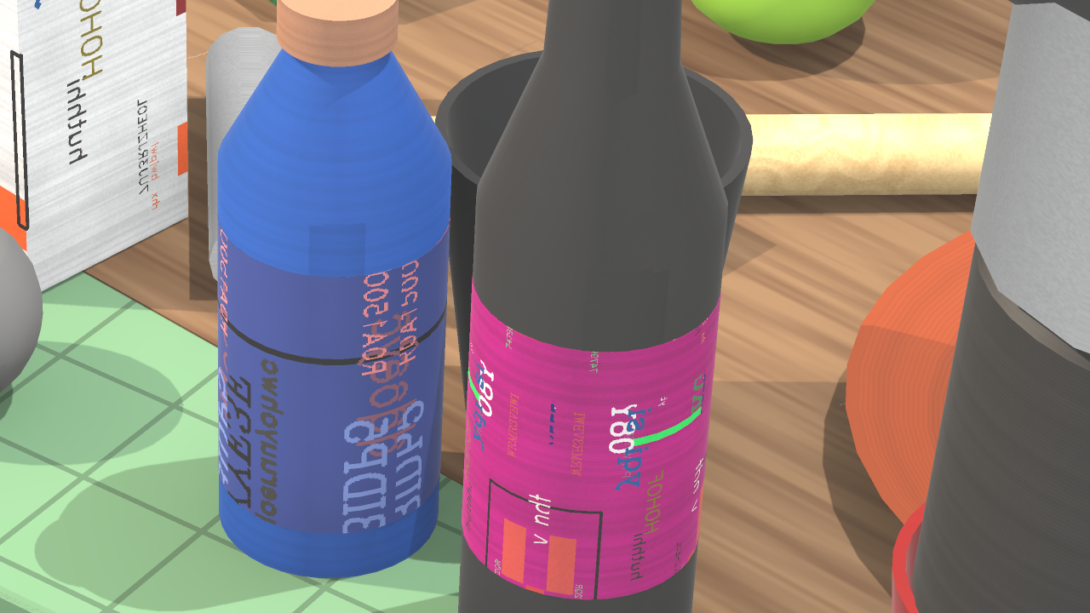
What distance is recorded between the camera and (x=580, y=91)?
33.29 inches

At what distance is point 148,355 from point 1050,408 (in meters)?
0.604

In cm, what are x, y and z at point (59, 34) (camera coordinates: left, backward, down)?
(13.6, -103.4, -7.6)

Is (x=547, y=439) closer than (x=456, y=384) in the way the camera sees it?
Yes

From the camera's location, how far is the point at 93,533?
98.7 cm

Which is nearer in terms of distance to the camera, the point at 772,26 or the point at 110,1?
the point at 110,1

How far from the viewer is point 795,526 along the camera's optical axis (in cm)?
100.3

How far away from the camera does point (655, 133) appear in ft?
2.787

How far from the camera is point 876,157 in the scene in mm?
1122

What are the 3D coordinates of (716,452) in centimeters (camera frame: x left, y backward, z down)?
(-4.8, -102.8, 4.1)

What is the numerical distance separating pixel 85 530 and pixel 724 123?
20.2 centimetres

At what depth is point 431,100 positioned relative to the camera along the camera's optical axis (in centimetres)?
117.3

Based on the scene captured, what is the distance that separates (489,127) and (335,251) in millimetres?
97

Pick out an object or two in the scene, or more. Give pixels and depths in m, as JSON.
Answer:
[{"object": "bottle", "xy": [332, 300], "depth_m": 0.925}]

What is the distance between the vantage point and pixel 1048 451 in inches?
18.90

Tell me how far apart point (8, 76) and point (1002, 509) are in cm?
59.0

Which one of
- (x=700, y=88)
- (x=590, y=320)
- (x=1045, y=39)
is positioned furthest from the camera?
(x=700, y=88)

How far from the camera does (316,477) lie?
3.139 ft
